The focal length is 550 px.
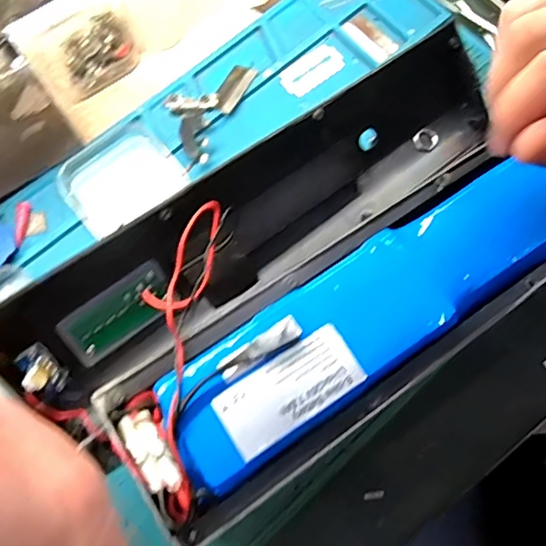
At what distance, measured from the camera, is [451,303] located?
0.862ft

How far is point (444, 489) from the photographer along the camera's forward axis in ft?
0.966

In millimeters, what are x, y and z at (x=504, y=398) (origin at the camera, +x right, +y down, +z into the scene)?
(129, 70, 304)

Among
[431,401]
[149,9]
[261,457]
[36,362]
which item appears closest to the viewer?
[261,457]

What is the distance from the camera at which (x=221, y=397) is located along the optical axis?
253 mm

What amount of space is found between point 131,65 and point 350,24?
154 mm

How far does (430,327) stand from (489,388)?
0.076 m

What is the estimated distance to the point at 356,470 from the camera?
299mm

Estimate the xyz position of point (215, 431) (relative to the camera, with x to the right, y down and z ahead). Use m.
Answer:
(-0.025, 0.069, 0.249)

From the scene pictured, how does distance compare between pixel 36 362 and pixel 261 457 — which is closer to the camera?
pixel 261 457

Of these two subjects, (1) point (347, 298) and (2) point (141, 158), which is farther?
(2) point (141, 158)

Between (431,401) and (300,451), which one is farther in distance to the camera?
(431,401)

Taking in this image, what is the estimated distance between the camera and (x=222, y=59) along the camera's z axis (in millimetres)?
365

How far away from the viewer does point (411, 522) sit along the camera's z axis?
29.2 centimetres

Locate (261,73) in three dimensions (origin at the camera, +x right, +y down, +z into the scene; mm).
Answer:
(-7, -133, 361)

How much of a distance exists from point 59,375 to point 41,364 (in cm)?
1.1

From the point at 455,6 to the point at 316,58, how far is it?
0.107 metres

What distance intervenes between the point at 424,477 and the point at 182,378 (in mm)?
143

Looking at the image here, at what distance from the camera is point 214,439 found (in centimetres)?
24.8

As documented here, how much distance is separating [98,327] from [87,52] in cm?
18.7

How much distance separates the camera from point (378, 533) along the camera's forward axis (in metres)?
0.292

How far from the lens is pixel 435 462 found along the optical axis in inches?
11.73

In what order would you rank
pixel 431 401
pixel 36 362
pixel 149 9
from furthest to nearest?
pixel 149 9 > pixel 431 401 > pixel 36 362
